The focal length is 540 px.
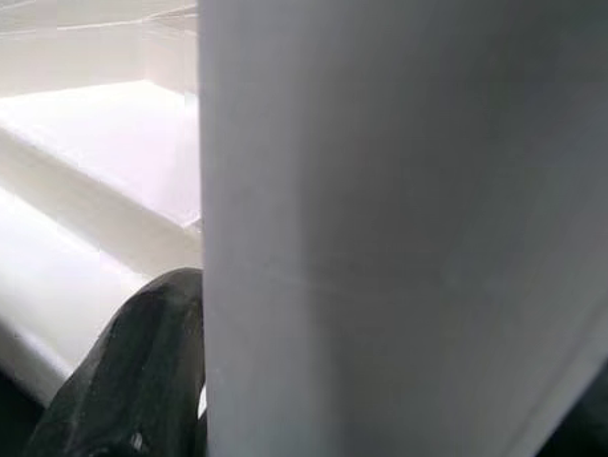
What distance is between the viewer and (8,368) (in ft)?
0.476

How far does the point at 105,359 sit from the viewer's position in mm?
64

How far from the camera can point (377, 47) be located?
0.046 meters

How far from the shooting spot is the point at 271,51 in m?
0.048

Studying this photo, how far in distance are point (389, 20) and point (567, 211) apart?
26 mm

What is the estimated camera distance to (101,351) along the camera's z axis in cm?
6.6

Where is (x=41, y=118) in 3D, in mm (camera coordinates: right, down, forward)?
(-126, -53, 249)

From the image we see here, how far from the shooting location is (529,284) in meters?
0.057

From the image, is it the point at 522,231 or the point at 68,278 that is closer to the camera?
the point at 522,231

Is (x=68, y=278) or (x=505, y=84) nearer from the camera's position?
(x=505, y=84)

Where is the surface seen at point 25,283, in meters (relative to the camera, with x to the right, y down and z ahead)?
(-0.082, 0.016, 0.153)

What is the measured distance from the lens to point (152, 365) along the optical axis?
62 mm

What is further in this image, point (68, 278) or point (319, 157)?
point (68, 278)

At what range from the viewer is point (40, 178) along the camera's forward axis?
188 millimetres

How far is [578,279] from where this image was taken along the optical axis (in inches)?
2.35

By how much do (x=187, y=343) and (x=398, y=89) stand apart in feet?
0.133

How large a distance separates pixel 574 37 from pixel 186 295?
5.3cm

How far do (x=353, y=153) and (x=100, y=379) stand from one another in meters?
0.039

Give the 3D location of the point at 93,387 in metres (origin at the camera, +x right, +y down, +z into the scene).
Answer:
(-0.024, 0.018, 0.060)
